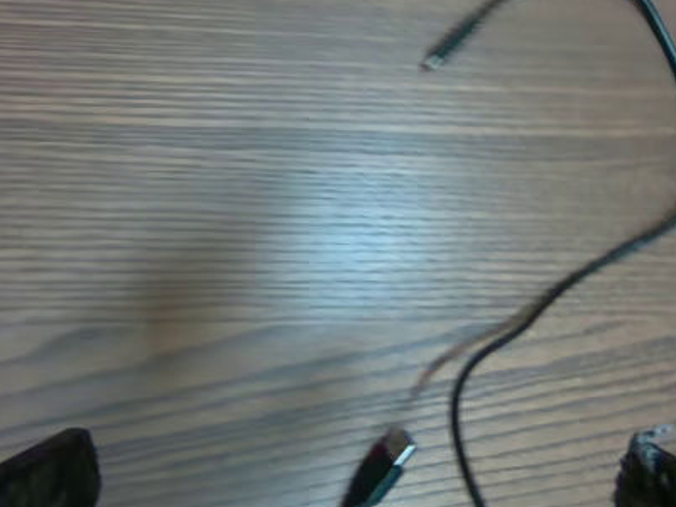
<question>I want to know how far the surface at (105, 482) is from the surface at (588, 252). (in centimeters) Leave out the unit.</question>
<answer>25.8</answer>
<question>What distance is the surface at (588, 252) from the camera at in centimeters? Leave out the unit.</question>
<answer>27.9</answer>
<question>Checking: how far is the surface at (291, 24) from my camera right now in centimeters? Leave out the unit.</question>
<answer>26.5</answer>
